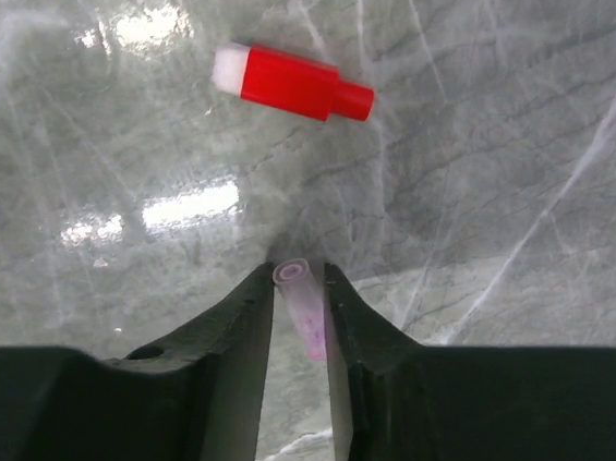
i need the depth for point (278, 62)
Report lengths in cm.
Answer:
Around 10.4 cm.
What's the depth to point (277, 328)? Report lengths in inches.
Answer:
Around 6.5 in.
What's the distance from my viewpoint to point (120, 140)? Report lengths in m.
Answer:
Around 0.126 m.
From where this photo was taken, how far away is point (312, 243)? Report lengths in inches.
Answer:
Around 5.7 in.
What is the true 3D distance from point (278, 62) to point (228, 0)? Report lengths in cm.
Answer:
Around 2.1 cm.
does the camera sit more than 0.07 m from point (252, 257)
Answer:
Yes.
